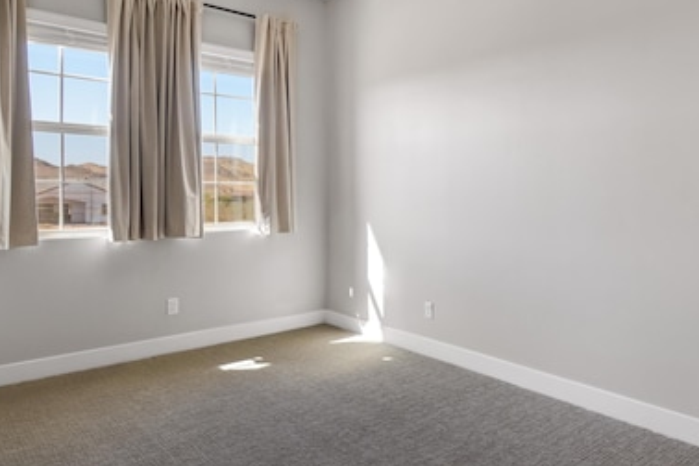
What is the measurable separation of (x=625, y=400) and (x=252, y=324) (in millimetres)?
3147

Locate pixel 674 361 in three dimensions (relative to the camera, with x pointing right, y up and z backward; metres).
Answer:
(1.72, -0.68, -2.81)

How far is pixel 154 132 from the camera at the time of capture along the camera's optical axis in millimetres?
4372

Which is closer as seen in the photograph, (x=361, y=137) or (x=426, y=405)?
(x=426, y=405)

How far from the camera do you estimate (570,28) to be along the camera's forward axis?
127 inches

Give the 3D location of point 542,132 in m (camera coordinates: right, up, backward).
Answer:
(1.24, 0.65, -3.43)

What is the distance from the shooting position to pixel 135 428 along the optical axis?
3287 millimetres

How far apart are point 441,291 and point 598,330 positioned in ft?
4.43

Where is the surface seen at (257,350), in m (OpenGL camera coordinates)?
(-0.70, -0.93, -4.69)

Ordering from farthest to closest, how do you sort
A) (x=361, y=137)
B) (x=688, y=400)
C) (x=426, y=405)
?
(x=361, y=137)
(x=426, y=405)
(x=688, y=400)

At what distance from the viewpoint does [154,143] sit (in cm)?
437

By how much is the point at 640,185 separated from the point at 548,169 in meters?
0.62

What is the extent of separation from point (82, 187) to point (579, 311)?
3545mm

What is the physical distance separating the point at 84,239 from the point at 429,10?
307 centimetres

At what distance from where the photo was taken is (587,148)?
10.4 ft

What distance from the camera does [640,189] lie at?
291 centimetres

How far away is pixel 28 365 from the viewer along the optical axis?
414 centimetres

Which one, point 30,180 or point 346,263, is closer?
point 30,180

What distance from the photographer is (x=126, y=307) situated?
4501 millimetres

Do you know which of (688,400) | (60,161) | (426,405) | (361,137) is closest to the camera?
(688,400)

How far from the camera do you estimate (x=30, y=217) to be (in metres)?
3.99

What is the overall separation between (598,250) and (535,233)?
0.46 meters

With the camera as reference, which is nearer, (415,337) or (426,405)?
(426,405)
